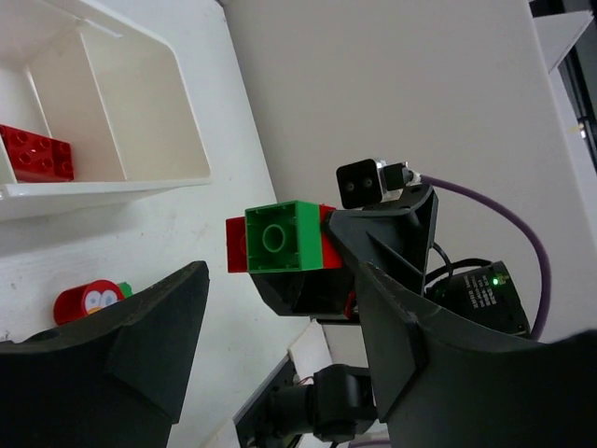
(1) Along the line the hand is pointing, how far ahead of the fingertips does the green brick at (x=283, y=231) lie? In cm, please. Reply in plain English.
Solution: 2.3 cm forward.
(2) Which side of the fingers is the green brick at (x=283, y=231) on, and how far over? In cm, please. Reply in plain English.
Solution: It comes to 0.2 cm to the left.
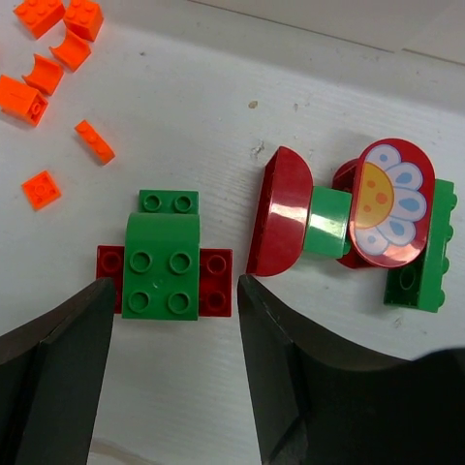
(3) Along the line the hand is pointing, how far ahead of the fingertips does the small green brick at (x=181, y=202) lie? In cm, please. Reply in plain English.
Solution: 5.8 cm forward.
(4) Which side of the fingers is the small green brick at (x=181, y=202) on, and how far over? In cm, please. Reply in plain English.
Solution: It comes to 0.2 cm to the right.
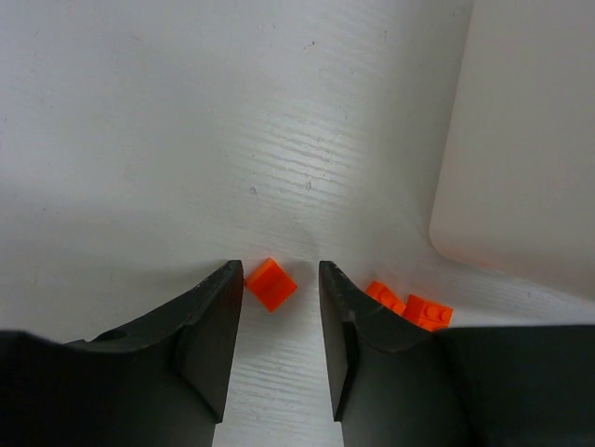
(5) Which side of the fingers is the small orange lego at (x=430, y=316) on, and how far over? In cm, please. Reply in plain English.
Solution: It comes to 6.4 cm to the right.
